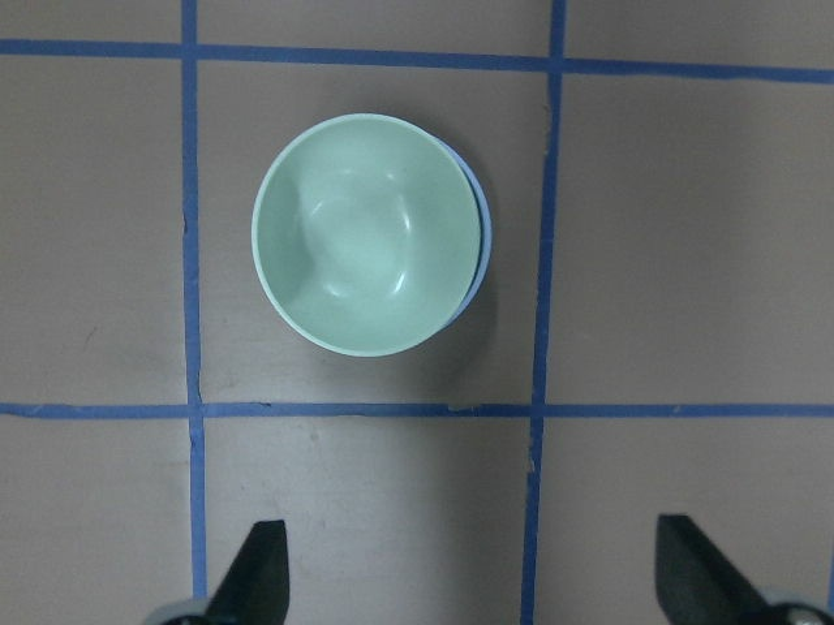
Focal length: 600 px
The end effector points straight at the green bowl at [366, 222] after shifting 0.050 m to the left and 0.091 m up.
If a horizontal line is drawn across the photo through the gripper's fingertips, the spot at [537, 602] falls below it.
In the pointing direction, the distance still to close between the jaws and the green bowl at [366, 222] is 0.253 m.
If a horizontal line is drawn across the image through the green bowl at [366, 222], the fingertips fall below it.
